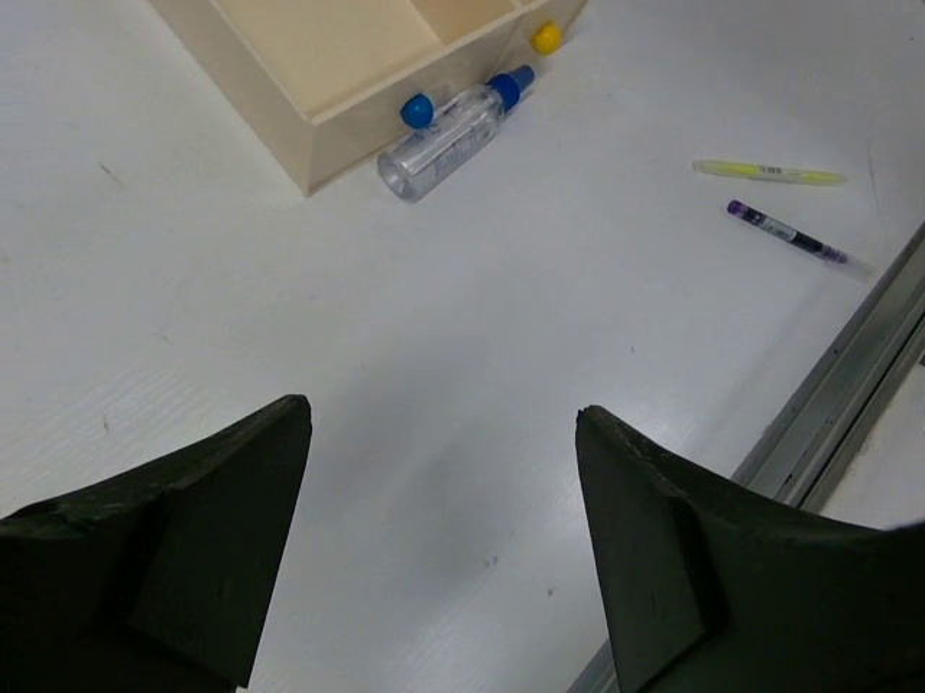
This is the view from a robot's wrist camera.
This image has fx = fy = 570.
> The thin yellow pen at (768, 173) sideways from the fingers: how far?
24.5cm right
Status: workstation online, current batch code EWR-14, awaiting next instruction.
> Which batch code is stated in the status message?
The stated batch code is EWR-14.
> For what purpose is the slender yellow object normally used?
Writing or highlighting text.
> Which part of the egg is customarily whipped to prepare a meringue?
The egg white is customarily whipped to prepare a meringue.
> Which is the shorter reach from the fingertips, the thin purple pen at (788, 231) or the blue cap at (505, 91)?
the blue cap
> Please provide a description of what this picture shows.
The picture shows a white surface with a beige compartmented box, a clear bottle with a blue top, small blue and yellow round objects, a yellow pen and a purple pen near a metal rail, with two dark gripper fingers in the foreground.
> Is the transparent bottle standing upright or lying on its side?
The transparent bottle is lying on its side.
